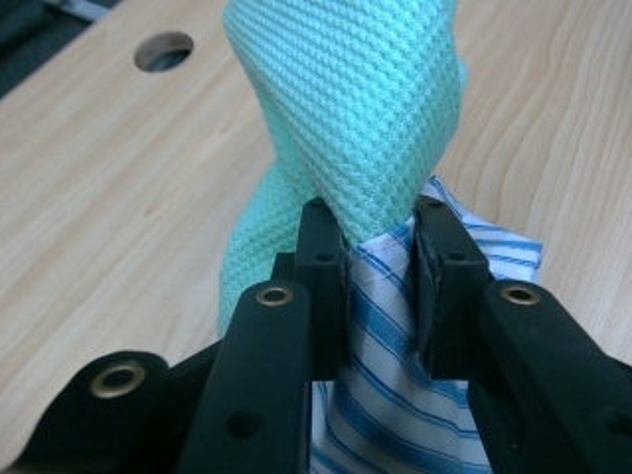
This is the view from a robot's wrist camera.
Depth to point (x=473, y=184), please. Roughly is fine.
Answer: Measured from the camera, point (x=473, y=184) is 25 centimeters away.
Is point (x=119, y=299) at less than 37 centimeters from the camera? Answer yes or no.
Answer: Yes.
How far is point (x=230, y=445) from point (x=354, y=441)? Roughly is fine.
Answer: The distance separating point (x=230, y=445) and point (x=354, y=441) is roughly 6 centimeters.
